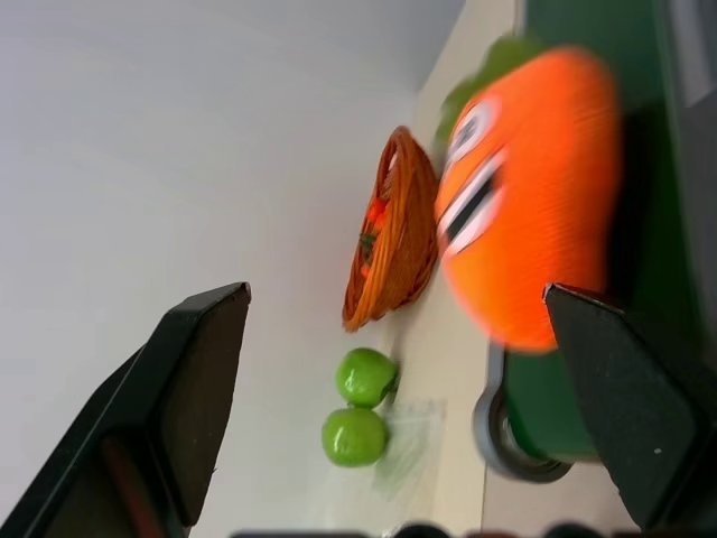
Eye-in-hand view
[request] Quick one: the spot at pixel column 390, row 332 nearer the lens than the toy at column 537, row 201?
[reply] nope
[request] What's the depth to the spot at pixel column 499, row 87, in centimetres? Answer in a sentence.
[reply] The spot at pixel column 499, row 87 has a depth from the camera of 15.3 cm.
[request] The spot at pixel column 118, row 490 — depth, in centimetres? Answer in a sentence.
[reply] The spot at pixel column 118, row 490 sits 6.0 cm from the camera.
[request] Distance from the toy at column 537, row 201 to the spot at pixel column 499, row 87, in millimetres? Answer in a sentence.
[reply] The vector from the spot at pixel column 499, row 87 to the toy at column 537, row 201 has a length of 54 mm.
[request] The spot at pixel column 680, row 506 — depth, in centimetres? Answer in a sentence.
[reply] The camera is separated from the spot at pixel column 680, row 506 by 6.4 cm.
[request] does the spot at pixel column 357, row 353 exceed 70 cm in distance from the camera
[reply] nope
